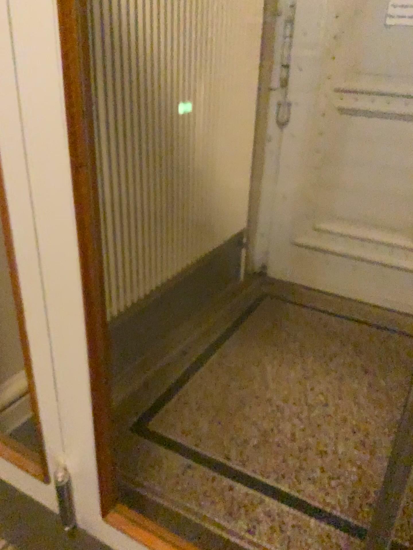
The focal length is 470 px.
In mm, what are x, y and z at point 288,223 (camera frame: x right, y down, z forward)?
(547, -302, 3090)

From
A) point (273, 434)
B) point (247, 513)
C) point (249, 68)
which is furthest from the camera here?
point (249, 68)

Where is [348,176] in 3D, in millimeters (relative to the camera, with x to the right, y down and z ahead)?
(865, -563, 2822)

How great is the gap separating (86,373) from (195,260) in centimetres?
168

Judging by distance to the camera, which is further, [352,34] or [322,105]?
[322,105]

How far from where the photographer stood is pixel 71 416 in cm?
103

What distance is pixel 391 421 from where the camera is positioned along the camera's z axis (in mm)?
2039

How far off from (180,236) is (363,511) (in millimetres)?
1388

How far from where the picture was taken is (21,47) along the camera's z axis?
0.72 meters

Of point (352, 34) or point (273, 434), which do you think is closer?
point (273, 434)

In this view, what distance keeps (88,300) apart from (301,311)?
2.19m

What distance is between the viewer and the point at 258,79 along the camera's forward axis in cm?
265

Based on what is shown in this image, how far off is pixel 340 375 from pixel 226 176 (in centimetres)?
122

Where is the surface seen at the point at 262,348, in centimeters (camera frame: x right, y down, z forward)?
(30, 42, 250)

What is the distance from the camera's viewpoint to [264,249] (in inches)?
126

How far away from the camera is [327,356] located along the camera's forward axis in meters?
2.44

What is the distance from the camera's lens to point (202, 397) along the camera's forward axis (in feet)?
6.93

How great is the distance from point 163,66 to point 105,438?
1426 mm

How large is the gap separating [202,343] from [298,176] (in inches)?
49.4

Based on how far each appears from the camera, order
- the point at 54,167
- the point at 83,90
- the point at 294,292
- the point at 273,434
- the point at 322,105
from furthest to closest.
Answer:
the point at 294,292
the point at 322,105
the point at 273,434
the point at 54,167
the point at 83,90

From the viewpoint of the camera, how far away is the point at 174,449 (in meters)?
1.83

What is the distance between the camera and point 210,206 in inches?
99.3

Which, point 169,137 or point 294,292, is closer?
point 169,137
